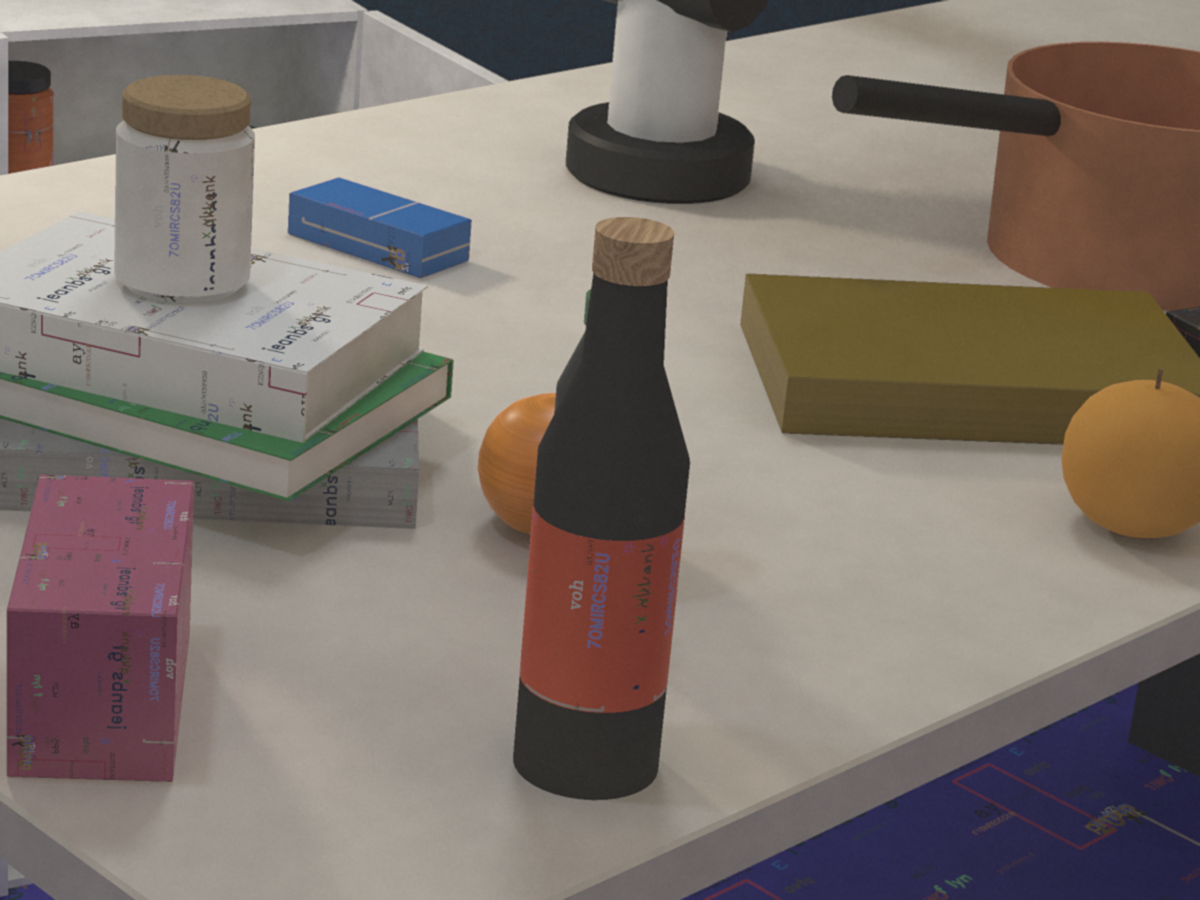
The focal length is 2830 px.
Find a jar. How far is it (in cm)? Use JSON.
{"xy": [184, 189], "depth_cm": 132.9}
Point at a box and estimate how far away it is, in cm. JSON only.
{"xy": [950, 355], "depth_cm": 153.5}
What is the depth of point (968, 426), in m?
1.507
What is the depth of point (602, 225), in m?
1.070
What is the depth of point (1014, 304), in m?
1.619
